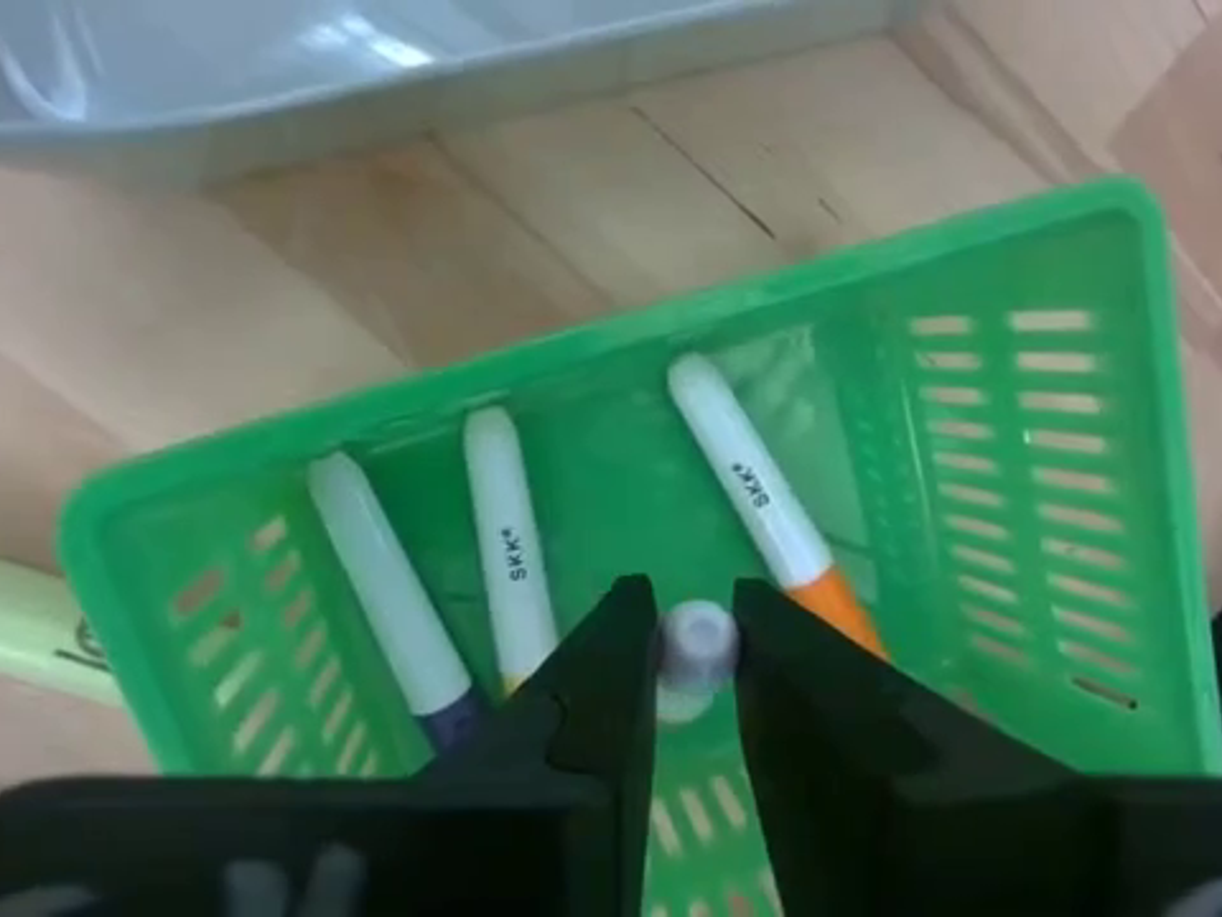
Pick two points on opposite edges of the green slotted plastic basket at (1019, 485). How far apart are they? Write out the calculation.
Actual size: about 15.1 cm
Edges: (79, 603), (1189, 475)
Size in the image = sqrt((1189 - 79)^2 + (603 - 475)^2) = 1117 px
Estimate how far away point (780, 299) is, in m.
0.10
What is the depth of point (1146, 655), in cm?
13.7
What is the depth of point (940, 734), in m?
0.07
